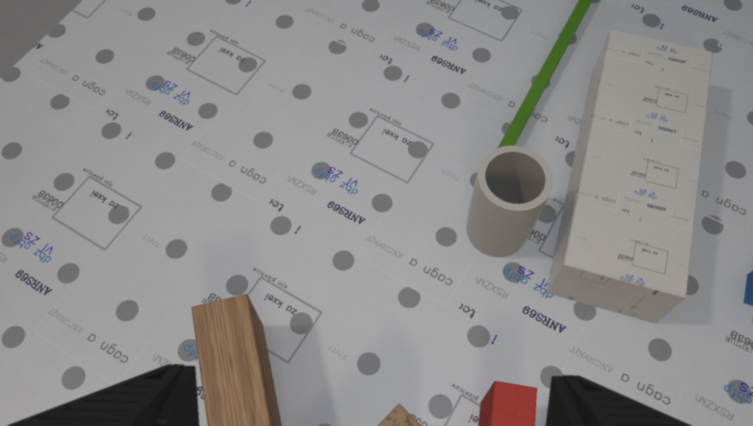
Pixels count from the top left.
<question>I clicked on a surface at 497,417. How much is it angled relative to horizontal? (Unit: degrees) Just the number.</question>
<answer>1</answer>
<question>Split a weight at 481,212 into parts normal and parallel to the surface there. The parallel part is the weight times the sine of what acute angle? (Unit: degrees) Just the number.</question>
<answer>90</answer>
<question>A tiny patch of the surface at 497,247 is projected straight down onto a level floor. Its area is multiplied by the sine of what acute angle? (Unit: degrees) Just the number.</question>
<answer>2</answer>
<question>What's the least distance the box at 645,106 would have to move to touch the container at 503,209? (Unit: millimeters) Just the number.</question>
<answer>20</answer>
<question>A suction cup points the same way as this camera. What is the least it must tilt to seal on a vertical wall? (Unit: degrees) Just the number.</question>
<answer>63</answer>
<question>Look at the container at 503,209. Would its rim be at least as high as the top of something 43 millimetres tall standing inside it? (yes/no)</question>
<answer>Yes.</answer>
